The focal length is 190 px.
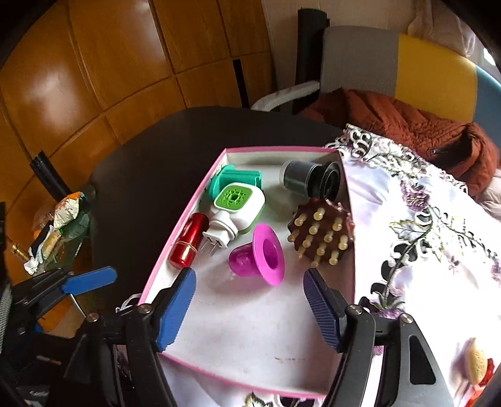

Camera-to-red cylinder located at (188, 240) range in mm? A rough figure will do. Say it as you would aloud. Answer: two hundred five millimetres
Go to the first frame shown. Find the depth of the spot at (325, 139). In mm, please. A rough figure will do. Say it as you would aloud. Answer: three hundred thirty-seven millimetres
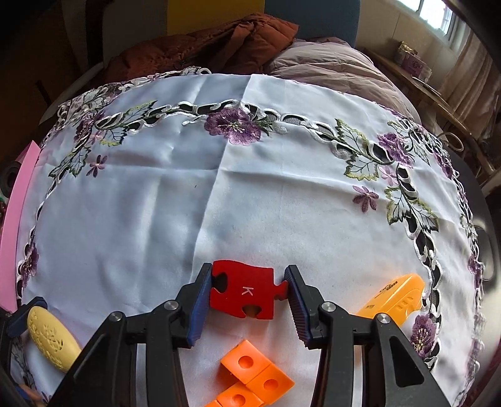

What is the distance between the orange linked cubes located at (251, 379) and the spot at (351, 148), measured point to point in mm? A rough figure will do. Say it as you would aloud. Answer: two hundred twenty millimetres
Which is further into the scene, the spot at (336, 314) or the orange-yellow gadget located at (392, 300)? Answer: the orange-yellow gadget located at (392, 300)
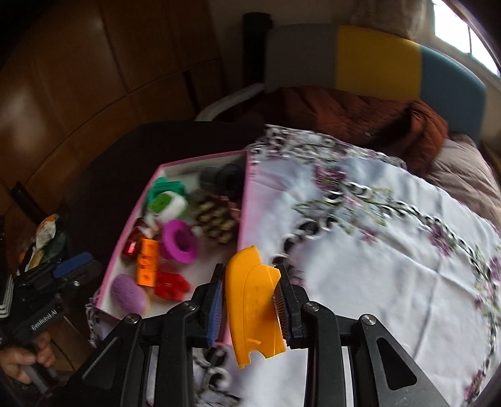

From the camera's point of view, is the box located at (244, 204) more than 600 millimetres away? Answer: no
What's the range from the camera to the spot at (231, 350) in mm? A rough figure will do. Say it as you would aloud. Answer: one hundred sixty-eight millimetres
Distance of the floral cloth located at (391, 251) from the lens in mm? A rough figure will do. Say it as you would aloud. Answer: two hundred five millimetres
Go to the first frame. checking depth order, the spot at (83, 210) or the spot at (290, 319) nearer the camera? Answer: the spot at (290, 319)
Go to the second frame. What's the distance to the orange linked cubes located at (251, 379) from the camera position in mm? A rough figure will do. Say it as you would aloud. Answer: seventy-five millimetres
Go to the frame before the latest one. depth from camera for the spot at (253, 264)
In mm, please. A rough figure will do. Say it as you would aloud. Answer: one hundred twenty-four millimetres
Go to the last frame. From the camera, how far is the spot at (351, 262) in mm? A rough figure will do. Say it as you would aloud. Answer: two hundred seven millimetres
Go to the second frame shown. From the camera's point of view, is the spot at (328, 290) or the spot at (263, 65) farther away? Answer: the spot at (263, 65)
